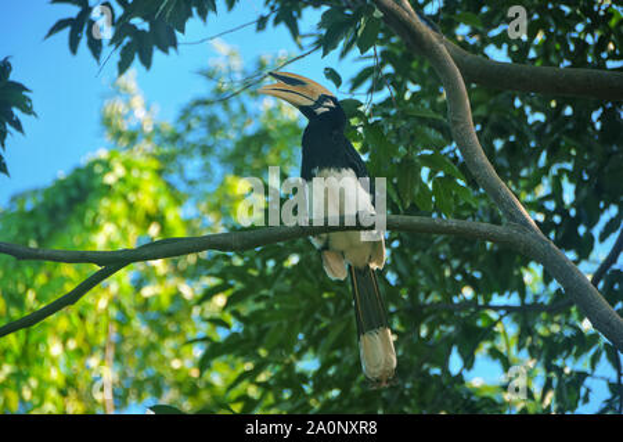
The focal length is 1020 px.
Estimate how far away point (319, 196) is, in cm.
191.3
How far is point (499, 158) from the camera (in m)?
2.038
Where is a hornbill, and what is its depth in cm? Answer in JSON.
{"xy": [341, 244], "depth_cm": 200.0}
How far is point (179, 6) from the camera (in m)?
1.779
